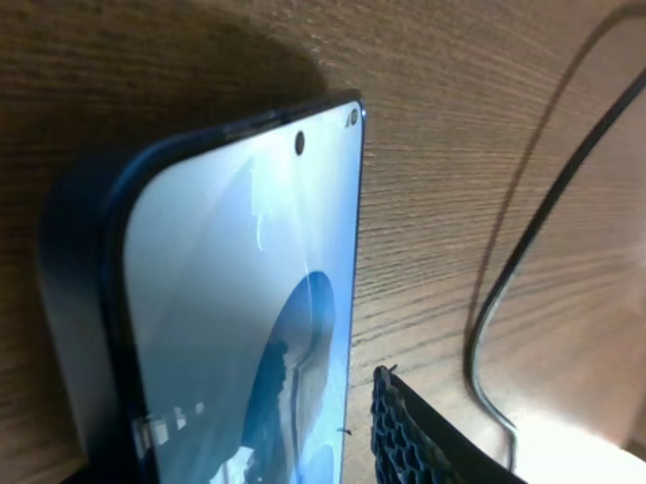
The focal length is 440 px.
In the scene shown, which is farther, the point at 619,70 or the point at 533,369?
the point at 533,369

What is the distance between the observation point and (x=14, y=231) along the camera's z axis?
0.208 ft

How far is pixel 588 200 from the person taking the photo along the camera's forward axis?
0.233 meters

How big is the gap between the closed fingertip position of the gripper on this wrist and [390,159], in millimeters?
66

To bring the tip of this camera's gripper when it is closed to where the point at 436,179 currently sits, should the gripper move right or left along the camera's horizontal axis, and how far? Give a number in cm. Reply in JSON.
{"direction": "right", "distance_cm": 4.2}

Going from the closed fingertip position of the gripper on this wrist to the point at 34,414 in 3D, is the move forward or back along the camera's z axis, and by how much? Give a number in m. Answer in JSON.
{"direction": "back", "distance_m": 0.021}

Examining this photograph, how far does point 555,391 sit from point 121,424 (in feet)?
1.070

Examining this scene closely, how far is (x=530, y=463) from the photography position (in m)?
0.332

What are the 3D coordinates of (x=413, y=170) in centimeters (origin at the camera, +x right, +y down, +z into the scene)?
(2.5, -2.0, 12.6)

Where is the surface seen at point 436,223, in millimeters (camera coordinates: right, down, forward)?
(36, -6, 143)

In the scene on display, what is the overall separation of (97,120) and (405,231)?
91 mm

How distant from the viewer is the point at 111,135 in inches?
2.70

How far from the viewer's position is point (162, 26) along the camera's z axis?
69 millimetres

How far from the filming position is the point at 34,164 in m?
0.062

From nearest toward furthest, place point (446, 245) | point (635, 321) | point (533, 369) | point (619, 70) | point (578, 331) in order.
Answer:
1. point (446, 245)
2. point (619, 70)
3. point (533, 369)
4. point (578, 331)
5. point (635, 321)

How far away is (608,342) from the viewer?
37.8 cm

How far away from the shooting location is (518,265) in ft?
0.627

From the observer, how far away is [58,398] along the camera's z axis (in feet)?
0.249

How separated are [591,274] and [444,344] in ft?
0.519

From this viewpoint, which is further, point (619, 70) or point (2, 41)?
point (619, 70)

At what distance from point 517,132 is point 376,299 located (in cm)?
8.2

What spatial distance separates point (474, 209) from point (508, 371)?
0.386 ft

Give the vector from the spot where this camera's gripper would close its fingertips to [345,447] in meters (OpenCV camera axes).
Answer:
(0.015, 0.035, 0.052)

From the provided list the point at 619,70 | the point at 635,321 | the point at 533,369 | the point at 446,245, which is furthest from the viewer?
the point at 635,321

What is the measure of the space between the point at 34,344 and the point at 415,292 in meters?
0.110

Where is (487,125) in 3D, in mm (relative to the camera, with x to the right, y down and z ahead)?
(53, -38, 145)
